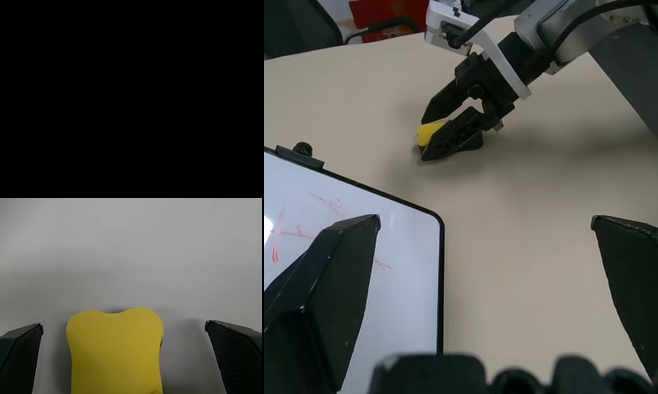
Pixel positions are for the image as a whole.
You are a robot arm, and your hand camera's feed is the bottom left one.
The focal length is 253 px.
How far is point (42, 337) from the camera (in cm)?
11.2
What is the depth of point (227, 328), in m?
0.087
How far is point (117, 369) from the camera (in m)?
0.089
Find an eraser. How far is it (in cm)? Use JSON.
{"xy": [116, 380], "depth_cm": 8.7}
